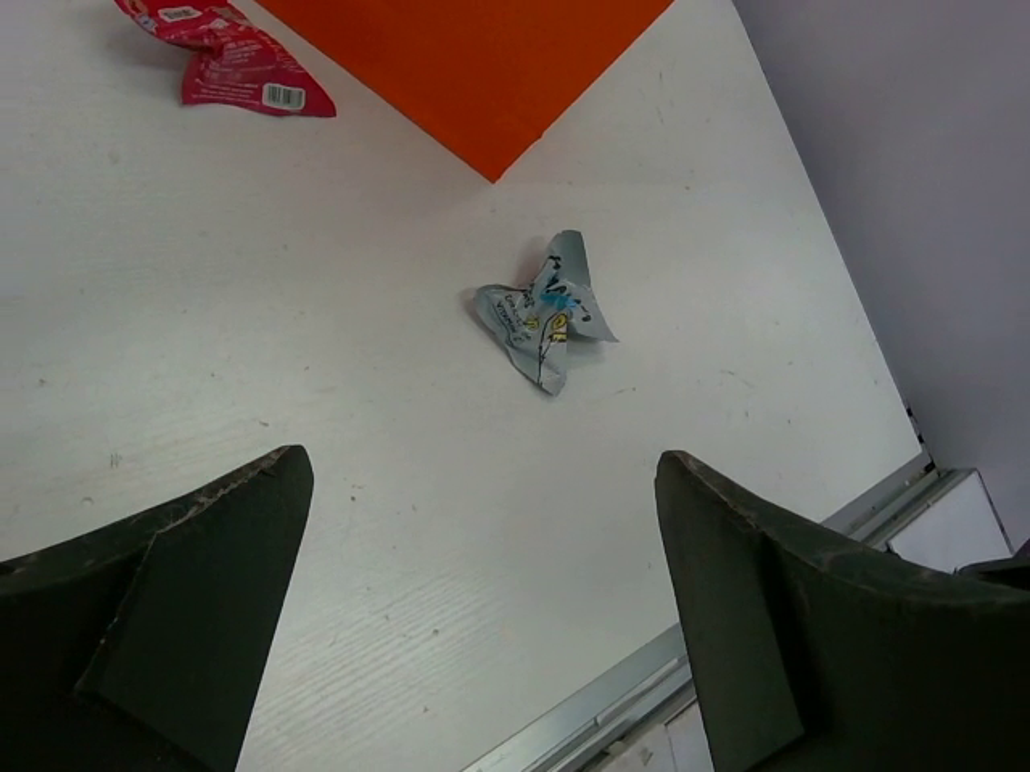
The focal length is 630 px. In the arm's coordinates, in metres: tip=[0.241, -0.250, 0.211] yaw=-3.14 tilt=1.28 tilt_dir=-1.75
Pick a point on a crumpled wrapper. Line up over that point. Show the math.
Crumpled wrapper: pixel (543, 312)
Where the gripper would land: (283, 541)
Error right in the picture ~ 0.138 m
Error up in the picture ~ 0.151 m
Picture right, in the arm's axes = (cos(yaw), sin(yaw)) = (cos(-3.14), sin(-3.14)) = (-1.000, -0.002)
Picture up, in the arm's axes = (-sin(yaw), cos(yaw)) = (0.002, -1.000)
Move = error right * picture right + error up * picture up = 0.138 * (-1.000, -0.002) + 0.151 * (0.002, -1.000) = (-0.138, -0.151) m
Target = tip + move = (0.241, -0.250) + (-0.138, -0.151) = (0.103, -0.401) m
Distance to move = sqrt((-0.138)**2 + (-0.151)**2) = 0.205 m
Lined up before the move (within 0.02 m)? 0.205 >= 0.02, so no
